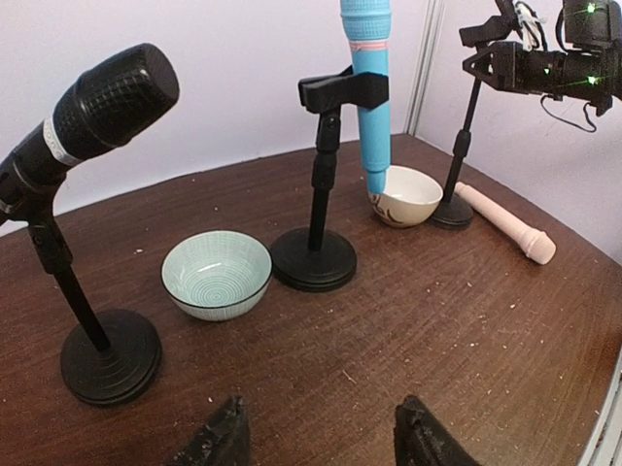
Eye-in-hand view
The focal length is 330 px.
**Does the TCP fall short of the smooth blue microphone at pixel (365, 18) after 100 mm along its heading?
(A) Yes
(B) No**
A

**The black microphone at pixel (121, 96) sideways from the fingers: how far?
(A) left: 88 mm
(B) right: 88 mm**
A

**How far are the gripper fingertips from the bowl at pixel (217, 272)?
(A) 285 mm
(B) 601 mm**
A

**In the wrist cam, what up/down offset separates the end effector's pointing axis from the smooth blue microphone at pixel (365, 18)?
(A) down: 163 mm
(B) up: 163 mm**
B

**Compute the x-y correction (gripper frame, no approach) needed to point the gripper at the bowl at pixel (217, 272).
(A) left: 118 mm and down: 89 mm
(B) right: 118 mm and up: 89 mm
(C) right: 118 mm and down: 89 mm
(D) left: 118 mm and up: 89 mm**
A

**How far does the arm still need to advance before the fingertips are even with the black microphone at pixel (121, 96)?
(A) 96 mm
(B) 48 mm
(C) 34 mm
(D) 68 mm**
D

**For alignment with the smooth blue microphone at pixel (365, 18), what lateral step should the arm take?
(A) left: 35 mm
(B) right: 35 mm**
B

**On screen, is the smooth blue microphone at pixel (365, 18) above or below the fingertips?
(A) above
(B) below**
A

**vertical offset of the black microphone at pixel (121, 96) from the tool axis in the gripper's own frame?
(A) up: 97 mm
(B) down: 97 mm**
A

